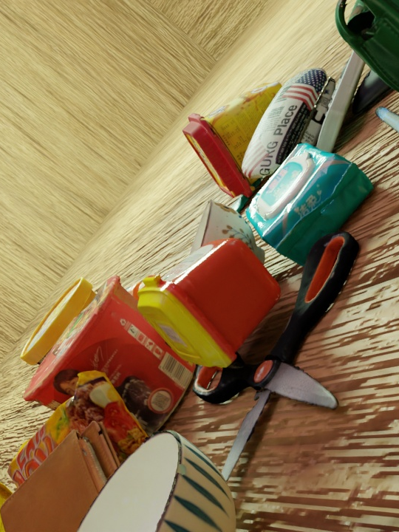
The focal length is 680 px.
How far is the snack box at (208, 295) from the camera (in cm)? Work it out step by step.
Opposite edges: (165, 342), (258, 259)
Physical size ≈ 9.2 cm
Apparent size = √((258 − 165)² + (342 − 259)²) = 125 px
Distance = focal length × physical size / apparent size = 680 × 9.2 / 125 = 50.0 cm
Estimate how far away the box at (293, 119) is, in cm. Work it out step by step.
Opposite edges: (322, 69), (253, 183)
Physical size ≈ 14.7 cm
Apparent size = √((322 − 253)² + (183 − 69)²) = 133 px
Distance = focal length × physical size / apparent size = 680 × 14.7 / 133 = 75.2 cm
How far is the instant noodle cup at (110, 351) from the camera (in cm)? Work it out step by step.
Opposite edges: (119, 277), (26, 400)
Physical size ≈ 14.2 cm
Apparent size = √((119 − 26)² + (400 − 277)²) = 154 px
Distance = focal length × physical size / apparent size = 680 × 14.2 / 154 = 62.7 cm
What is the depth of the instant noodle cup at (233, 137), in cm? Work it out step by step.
Opposite edges: (246, 92), (246, 197)
Physical size ≈ 13.2 cm
Apparent size = 197 − 92 = 105 px
Distance = focal length × physical size / apparent size = 680 × 13.2 / 105 = 85.5 cm
